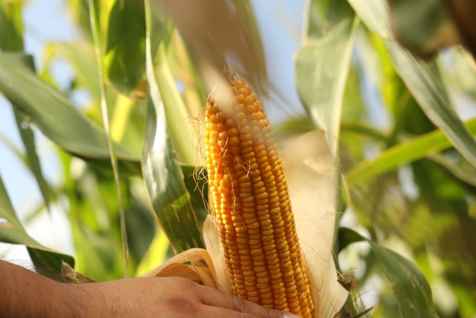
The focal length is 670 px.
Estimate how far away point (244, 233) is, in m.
0.482
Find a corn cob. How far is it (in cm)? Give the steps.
Pixel: (252, 203)
Edge pixels: (223, 89), (281, 309)
Size in the image = sqrt((281 - 223)^2 + (309 - 89)^2) = 228 px
Real size ≈ 16.1 cm
Distance = focal length * real size / size in the image = 670 * 16.1 / 228 = 47.3 cm
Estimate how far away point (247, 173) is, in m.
0.462
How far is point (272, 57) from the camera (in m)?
0.259
